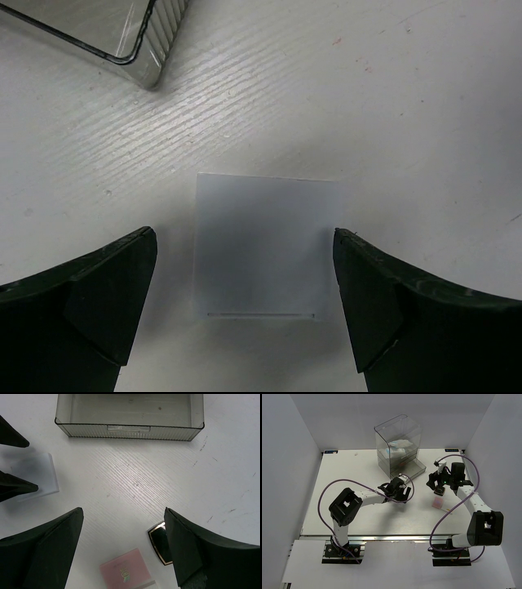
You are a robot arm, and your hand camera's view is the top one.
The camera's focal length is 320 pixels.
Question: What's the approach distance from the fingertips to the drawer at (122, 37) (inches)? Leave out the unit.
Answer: 3.0

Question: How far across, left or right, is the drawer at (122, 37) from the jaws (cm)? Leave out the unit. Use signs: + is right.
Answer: -5.9

